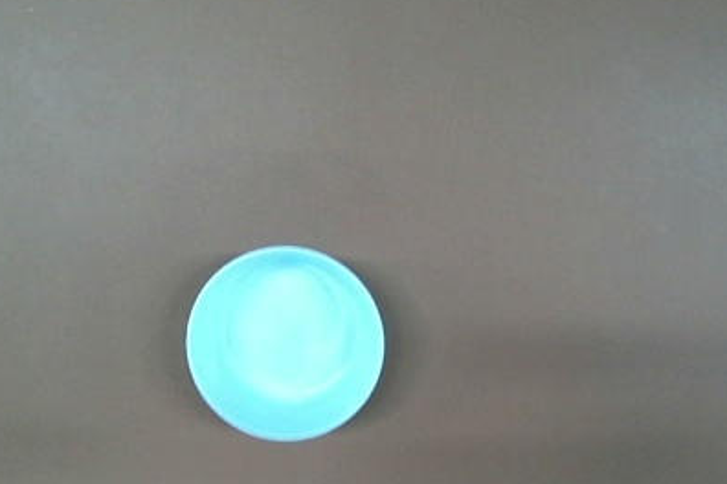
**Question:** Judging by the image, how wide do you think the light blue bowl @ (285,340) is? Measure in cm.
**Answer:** Probably around 12.2cm.

